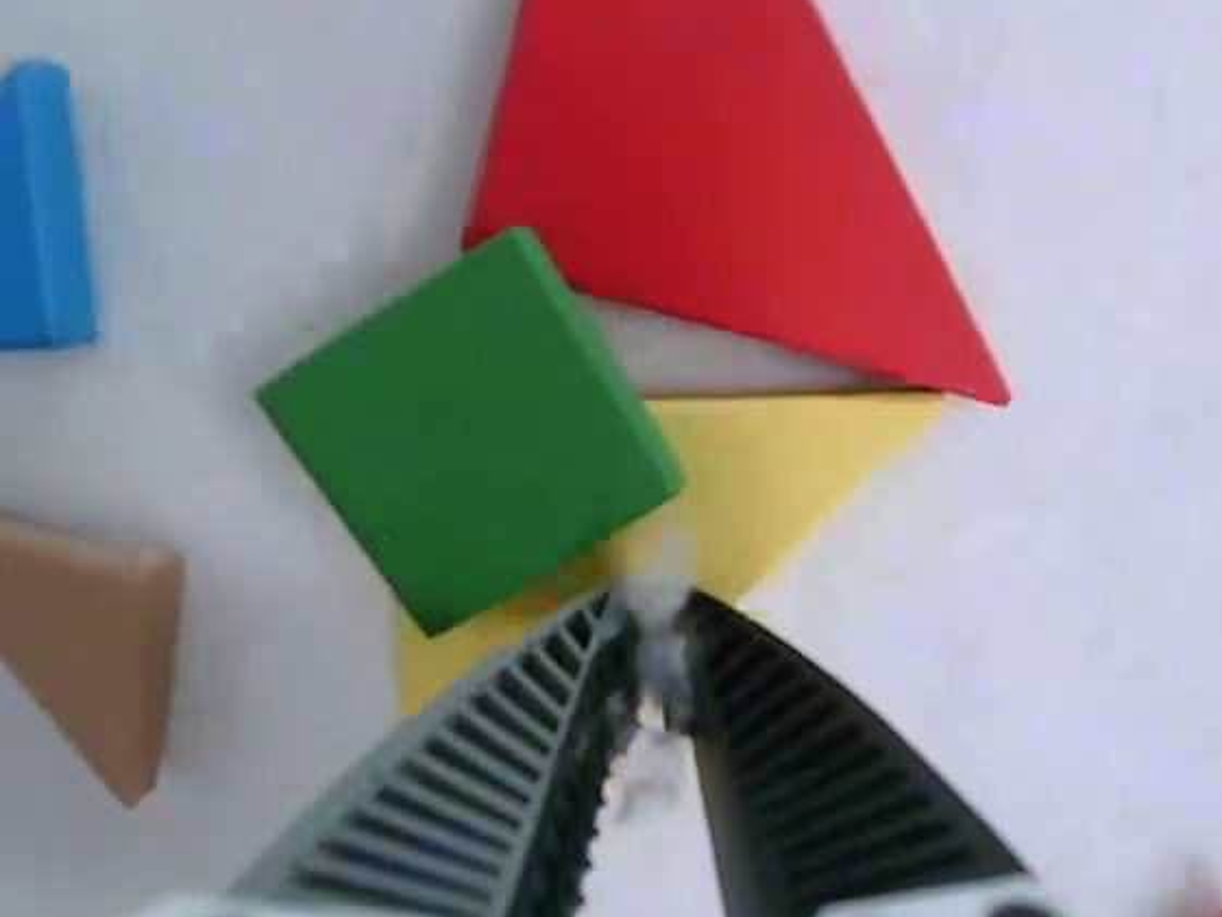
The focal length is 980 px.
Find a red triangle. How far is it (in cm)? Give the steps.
Position in the image: (698, 155)
Opposite edges: (728, 329), (817, 10)
Span in the image = √((817 − 728)² + (329 − 10)²) = 331 px
True span ≈ 3.6 cm
Distance = focal length × true span / span in the image = 980 × 3.6 / 331 = 10.7 cm
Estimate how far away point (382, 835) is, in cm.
8.5
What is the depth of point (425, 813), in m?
0.088
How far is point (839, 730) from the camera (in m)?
0.098
